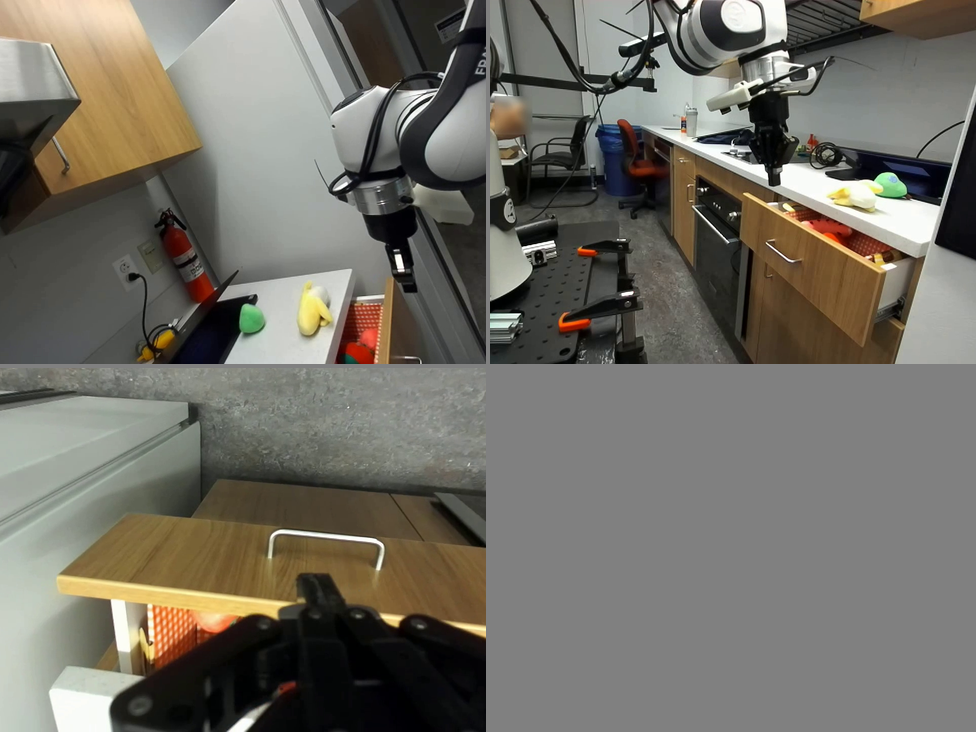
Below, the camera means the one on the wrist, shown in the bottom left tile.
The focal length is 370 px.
Input: Calculate the distance from pixel (147, 423) to the white wall at (10, 590). [centimetres]
Output: 42.1 centimetres
Input: What distance is the white wall at (10, 590) from the camera at? [centimetres]
Output: 37.7 centimetres
Input: How far off is pixel (137, 488) from whoever took this picture? [centimetres]
Output: 67.1 centimetres
